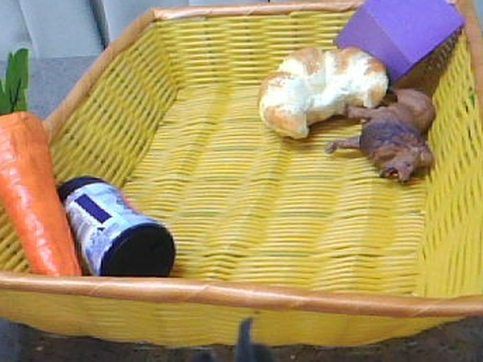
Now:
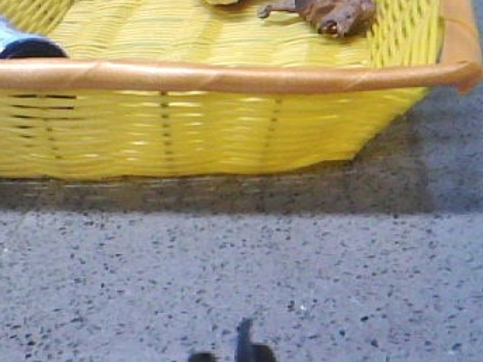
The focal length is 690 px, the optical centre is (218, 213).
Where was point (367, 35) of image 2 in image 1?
[425, 179]
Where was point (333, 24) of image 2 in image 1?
[394, 172]
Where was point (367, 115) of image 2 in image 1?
[428, 325]
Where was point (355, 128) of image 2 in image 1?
[418, 329]
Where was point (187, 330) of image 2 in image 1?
out of view
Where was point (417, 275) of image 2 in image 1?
out of view
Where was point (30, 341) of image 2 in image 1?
out of view
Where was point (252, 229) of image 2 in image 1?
out of view
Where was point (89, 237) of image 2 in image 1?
out of view
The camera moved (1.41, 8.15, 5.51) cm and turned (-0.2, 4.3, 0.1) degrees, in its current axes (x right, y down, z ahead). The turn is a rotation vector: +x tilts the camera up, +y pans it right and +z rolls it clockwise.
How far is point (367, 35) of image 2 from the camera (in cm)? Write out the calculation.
Match in image 1: (425, 179)
Lens distortion: small
Corrected for the turn = (425, 179) rotated by (0.2, -4.3, -0.1) degrees = (370, 177)
Disparity in y = 177 - 35 = 142 px
Pixels from centre = 177 - 213 = -36 px
Depth = (focal length × move down - pixels from centre × move ahead) / disparity = (690 × 8.15 - (-36) × 5.51) / 142 = (5623.5 - (-198.36)) / 142 = 5821.86 / 142 = 41.0 cm
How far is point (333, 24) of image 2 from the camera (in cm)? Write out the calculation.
Match in image 1: (394, 172)
Lens distortion: small
Corrected for the turn = (394, 172) rotated by (0.2, -4.3, -0.1) degrees = (340, 170)
Disparity in y = 170 - 24 = 146 px
Pixels from centre = 170 - 213 = -43 px
Depth = (focal length × move down - pixels from centre × move ahead) / disparity = (690 × 8.15 - (-43) × 5.51) / 146 = (5623.5 - (-236.93)) / 146 = 5860.43 / 146 = 40.1 cm
